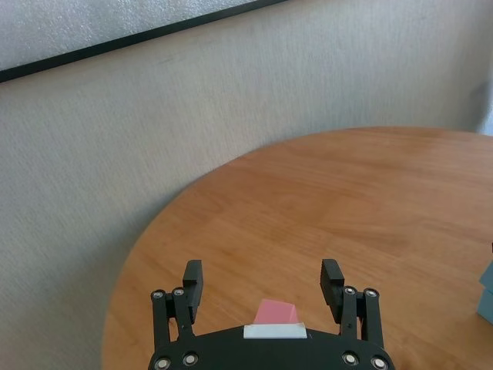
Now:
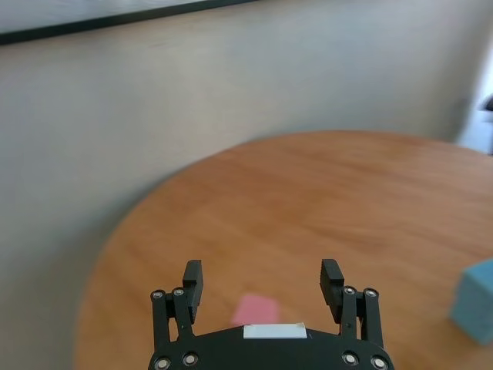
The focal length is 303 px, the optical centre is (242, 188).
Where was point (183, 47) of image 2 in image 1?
[189, 61]
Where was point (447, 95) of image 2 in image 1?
[464, 83]
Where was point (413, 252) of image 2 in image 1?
[434, 247]
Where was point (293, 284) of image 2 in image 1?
[311, 287]
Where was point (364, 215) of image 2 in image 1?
[381, 212]
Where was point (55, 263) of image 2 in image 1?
[82, 278]
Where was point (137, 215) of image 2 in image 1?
[156, 227]
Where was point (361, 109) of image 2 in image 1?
[373, 105]
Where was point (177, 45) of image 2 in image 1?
[183, 59]
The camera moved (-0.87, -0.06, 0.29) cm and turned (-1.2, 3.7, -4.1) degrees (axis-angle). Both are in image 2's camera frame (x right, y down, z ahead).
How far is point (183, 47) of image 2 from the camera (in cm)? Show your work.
In image 1: (189, 61)
Lens distortion: small
Without the rotation = (189, 61) rotated by (1.2, -3.7, 4.1) degrees = (178, 48)
Disparity in x = 178 - 183 = -5 px, too small to triangulate
Estimated depth ≈ 46.1 cm
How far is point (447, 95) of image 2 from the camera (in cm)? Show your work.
In image 1: (464, 83)
Lens distortion: small
Without the rotation = (464, 83) rotated by (1.2, -3.7, 4.1) degrees = (443, 96)
Disparity in x = 443 - 447 = -4 px, too small to triangulate
Estimated depth ≈ 99.7 cm
